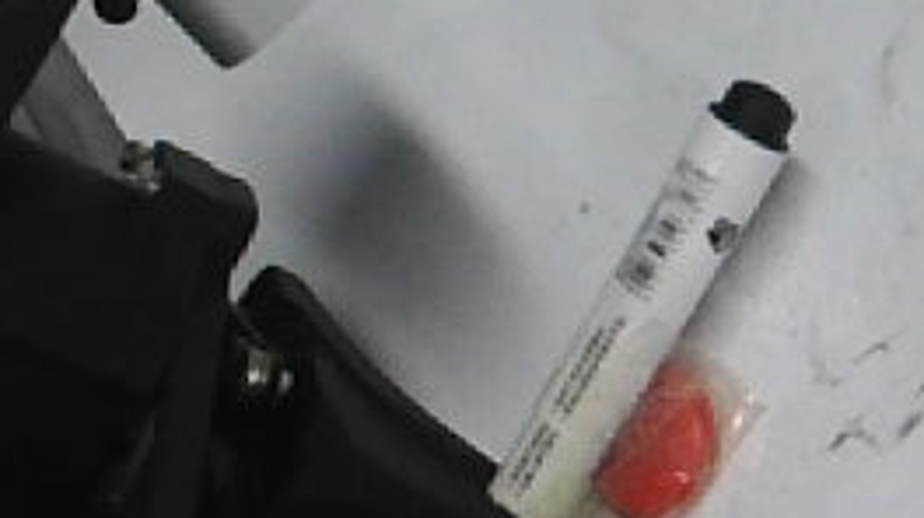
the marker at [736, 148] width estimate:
1.6 centimeters.
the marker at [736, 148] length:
8.8 centimeters.
